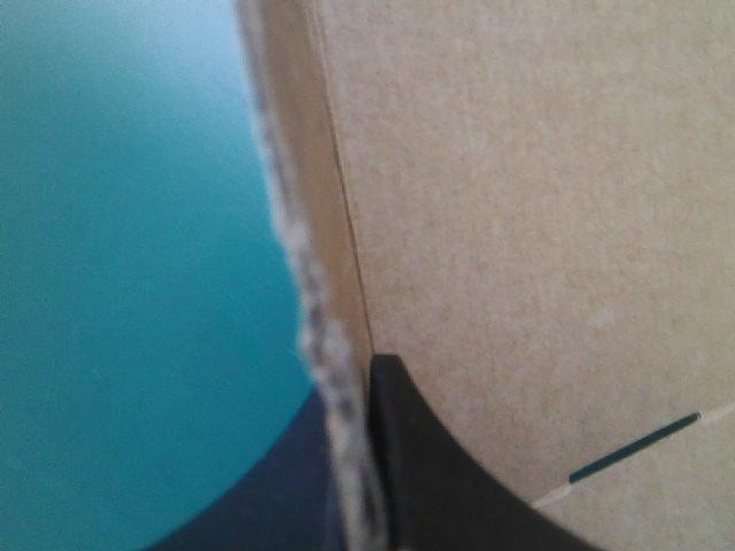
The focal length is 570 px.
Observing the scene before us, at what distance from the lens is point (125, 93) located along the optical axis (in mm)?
349

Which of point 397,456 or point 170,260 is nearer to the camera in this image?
point 397,456

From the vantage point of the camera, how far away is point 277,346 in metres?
0.317

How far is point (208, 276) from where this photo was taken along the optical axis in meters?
0.330

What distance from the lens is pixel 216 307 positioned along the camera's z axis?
0.329 metres

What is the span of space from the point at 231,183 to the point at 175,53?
0.086 metres

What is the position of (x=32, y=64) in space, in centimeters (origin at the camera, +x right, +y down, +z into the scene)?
(-21.3, -11.8, 37.1)

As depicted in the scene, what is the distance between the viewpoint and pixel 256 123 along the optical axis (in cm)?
32.1

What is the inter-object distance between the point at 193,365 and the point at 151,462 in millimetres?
64

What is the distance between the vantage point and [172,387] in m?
0.337

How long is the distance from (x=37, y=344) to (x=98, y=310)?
0.176ft

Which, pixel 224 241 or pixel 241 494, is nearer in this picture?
pixel 241 494

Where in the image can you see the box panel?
(528, 230)

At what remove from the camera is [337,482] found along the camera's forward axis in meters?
0.073

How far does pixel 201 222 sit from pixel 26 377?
163 millimetres

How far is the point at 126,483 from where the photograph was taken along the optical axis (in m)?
0.344

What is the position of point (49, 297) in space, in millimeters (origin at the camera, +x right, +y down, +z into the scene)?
(-200, 33, 367)
